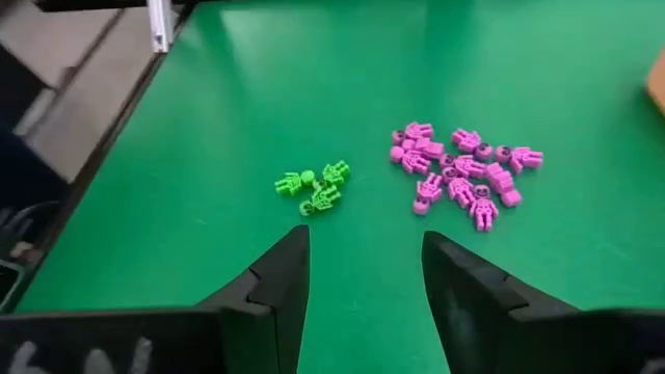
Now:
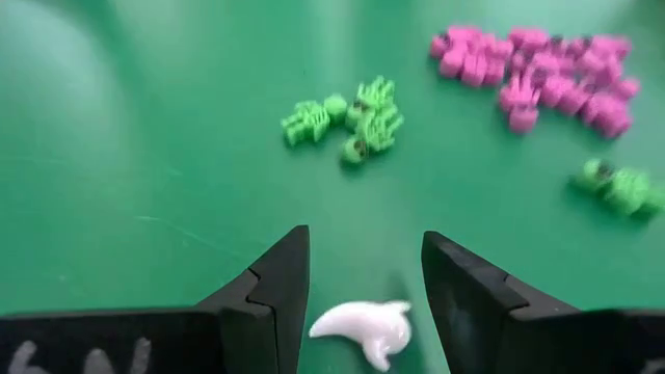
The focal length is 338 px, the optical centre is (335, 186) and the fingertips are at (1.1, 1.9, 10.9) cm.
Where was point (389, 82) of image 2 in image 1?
[345, 165]
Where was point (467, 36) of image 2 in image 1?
[417, 135]
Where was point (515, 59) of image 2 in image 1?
[442, 159]
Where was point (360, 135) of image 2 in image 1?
[311, 200]
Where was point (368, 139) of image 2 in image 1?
[314, 203]
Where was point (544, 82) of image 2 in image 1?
[450, 181]
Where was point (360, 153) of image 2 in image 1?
[307, 210]
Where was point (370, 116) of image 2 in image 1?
[320, 190]
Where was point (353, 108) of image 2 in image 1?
[316, 181]
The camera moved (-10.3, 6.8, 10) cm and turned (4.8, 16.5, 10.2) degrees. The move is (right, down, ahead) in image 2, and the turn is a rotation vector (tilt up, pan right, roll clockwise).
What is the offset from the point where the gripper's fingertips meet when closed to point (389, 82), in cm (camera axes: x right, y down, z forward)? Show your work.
Same point in image 1: (345, 165)
Lens distortion: small
With the camera's turn undone = (345, 165) rotated by (-4.8, -16.5, -10.2) degrees = (245, 201)
Shift in x = 245 − 389 = -144 px
Pixels from centre = 245 − 335 = -90 px
Depth = (focal length × move right − pixels from centre × move ahead) ÷ shift = (338 × (-10.3) − (-90) × 10) ÷ (-144) = (-3481.4 − (-900)) ÷ (-144) = -2581.4 ÷ (-144) = 17.9 cm
Right of the camera = (x − centre x) × depth ÷ focal length = (389 − 335) × 17.9 ÷ 338 = 2.9 cm
Down from the camera = (y − centre y) × depth ÷ focal length = (82 − 186) × 17.9 ÷ 338 = -5.5 cm
From the fingertips = (right, down, depth) − fingertips = (2.9, -5.5, 17.9) − (1.1, 1.9, 10.9) = (1.8, -7.4, 7.0) cm
Would closing now pinch that exact spot? no
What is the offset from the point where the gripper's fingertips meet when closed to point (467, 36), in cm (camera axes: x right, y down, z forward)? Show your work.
Same point in image 1: (417, 135)
Lens distortion: small
With the camera's turn undone = (417, 135) rotated by (-4.8, -16.5, -10.2) degrees = (311, 160)
Shift in x = 311 − 467 = -156 px
Pixels from centre = 311 − 335 = -24 px
Depth = (focal length × move right − pixels from centre × move ahead) ÷ shift = (338 × (-10.3) − (-24) × 10) ÷ (-156) = (-3481.4 − (-240)) ÷ (-156) = -3241.4 ÷ (-156) = 20.8 cm
Right of the camera = (x − centre x) × depth ÷ focal length = (467 − 335) × 20.8 ÷ 338 = 8.1 cm
Down from the camera = (y − centre y) × depth ÷ focal length = (36 − 186) × 20.8 ÷ 338 = -9.2 cm
From the fingertips = (right, down, depth) − fingertips = (8.1, -9.2, 20.8) − (1.1, 1.9, 10.9) = (7.0, -11.1, 9.9) cm
Would closing now pinch that exact spot? no
